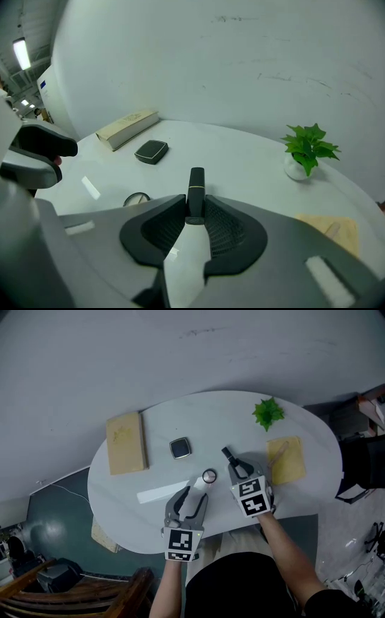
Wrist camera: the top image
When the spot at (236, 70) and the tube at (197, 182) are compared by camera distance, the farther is the spot at (236, 70).
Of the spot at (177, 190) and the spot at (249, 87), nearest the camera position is the spot at (177, 190).
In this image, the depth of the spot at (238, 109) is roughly 28.5cm.
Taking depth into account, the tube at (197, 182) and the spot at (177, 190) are 7.5cm apart.
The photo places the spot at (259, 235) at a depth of 4.8cm.
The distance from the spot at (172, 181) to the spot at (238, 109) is 27.0cm.
